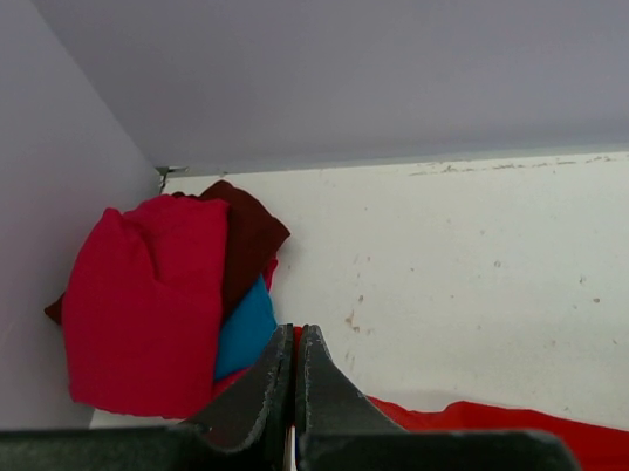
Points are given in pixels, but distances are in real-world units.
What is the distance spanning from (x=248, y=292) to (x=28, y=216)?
0.26m

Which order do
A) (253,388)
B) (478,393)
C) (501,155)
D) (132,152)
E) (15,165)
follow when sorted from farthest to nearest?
1. (132,152)
2. (501,155)
3. (15,165)
4. (478,393)
5. (253,388)

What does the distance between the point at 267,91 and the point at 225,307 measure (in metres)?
0.28

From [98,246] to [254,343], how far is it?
206mm

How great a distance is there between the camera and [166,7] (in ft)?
1.67

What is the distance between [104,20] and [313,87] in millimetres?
248

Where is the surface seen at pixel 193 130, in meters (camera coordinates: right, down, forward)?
(-0.172, -0.149, 0.663)

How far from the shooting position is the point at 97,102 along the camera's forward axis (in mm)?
625

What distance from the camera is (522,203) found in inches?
22.05

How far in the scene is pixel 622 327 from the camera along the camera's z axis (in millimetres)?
456

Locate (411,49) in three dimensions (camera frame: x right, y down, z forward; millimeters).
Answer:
(109, -207, 514)

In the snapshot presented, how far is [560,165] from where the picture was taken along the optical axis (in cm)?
57.7

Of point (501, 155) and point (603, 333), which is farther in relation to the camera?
point (501, 155)

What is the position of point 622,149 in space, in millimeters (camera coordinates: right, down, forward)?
(392, -110, 571)

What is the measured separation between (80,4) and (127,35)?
0.05 m

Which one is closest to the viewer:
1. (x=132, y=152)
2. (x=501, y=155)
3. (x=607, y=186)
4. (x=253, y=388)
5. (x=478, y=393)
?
(x=253, y=388)

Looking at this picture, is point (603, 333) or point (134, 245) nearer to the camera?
point (603, 333)

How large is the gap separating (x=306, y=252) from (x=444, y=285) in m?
0.18

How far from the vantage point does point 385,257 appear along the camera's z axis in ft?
1.84

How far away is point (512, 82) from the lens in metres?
0.53

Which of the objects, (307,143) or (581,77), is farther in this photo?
(307,143)

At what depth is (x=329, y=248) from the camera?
1.915ft

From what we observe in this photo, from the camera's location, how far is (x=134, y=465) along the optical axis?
0.03 metres
